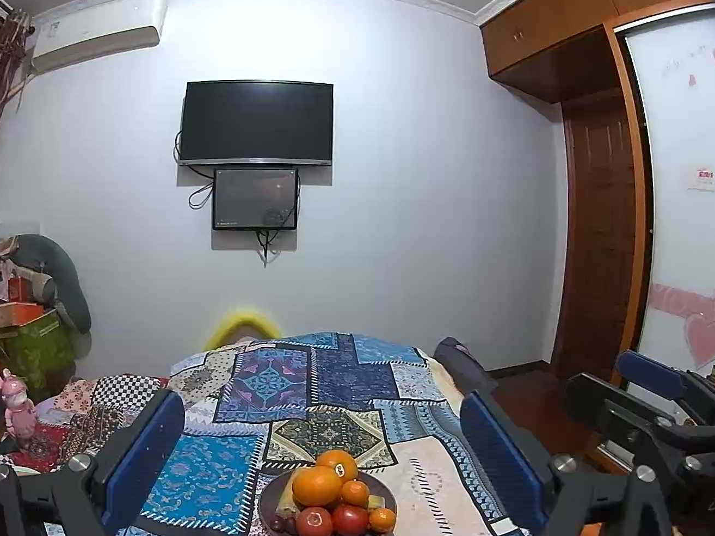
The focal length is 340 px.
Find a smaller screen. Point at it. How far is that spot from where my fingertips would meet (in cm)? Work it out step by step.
Where the fingertips would meet: at (323, 383), depth ≈ 13.1 cm
Smaller screen: at (254, 199), depth ≈ 146.9 cm
Ahead = object depth − fingertip depth = 146.9 − 13.1 = 133.8 cm
Right of the fingertips ≈ -31.4 cm
Down from the fingertips ≈ -47.9 cm
Total distance = √(ahead² + right² + down²) = √(133.8² + (-31.4)² + (-47.9)²) = 145.5 cm
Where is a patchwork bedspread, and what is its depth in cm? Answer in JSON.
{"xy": [209, 476], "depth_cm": 46.8}
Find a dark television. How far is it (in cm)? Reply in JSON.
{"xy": [257, 122], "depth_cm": 140.3}
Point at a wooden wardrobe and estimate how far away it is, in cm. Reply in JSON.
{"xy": [595, 228], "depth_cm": 164.4}
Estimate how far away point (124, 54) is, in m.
1.214
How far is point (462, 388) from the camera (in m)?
1.680
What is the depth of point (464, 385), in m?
1.673
